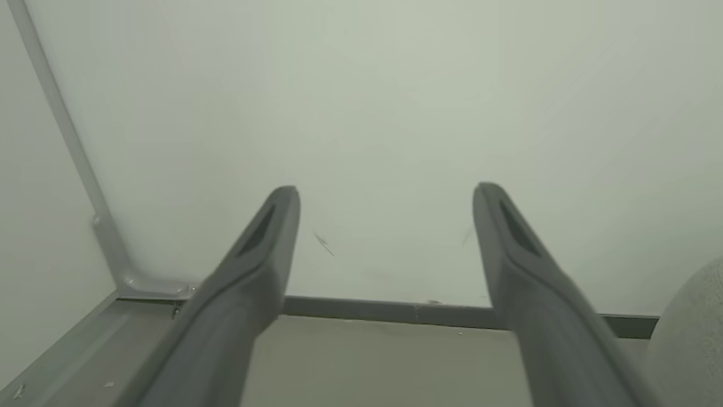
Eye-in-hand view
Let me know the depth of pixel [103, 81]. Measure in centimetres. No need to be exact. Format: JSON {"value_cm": 84}
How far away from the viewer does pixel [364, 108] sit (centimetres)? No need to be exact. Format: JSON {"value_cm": 71}
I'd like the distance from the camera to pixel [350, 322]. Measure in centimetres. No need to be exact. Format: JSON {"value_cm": 92}
